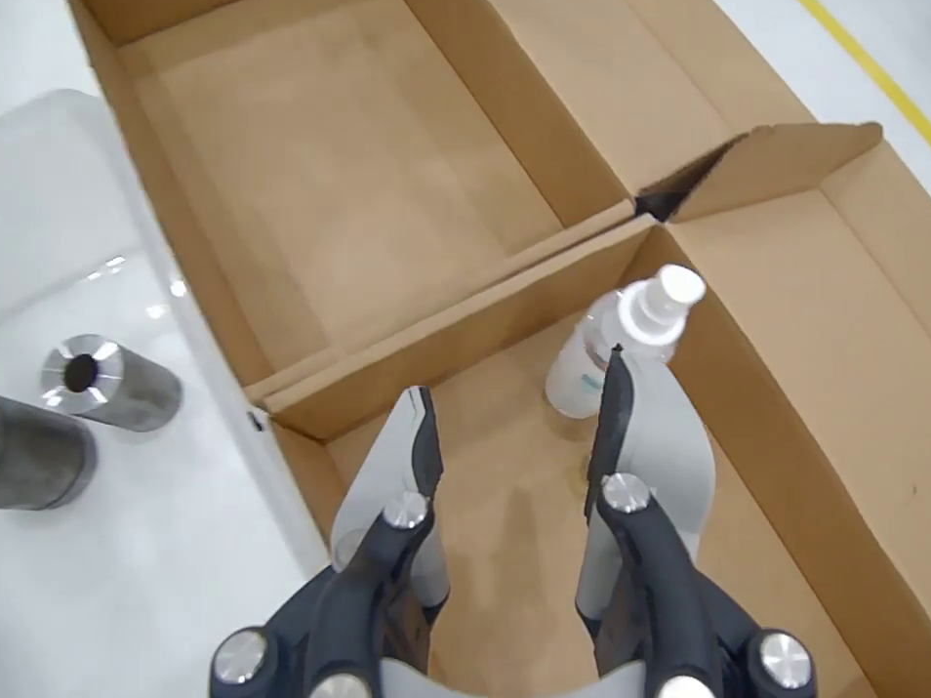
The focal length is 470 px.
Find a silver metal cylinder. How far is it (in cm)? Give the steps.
Position in the image: (111, 383)
Edges: (102, 423), (122, 344)
Size in pixels = sqrt((122 - 102)^2 + (423 - 344)^2) = 81 px
Physical size ≈ 3.9 cm
Depth = focal length * physical size / size in pixels = 470 * 3.9 / 81 = 22.6 cm
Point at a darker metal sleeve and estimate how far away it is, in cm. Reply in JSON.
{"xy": [5, 462], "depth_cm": 19.1}
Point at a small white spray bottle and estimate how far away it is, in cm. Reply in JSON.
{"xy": [642, 312], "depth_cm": 16.5}
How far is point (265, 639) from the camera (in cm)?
7.1
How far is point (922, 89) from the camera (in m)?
1.41
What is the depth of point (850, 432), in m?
0.24
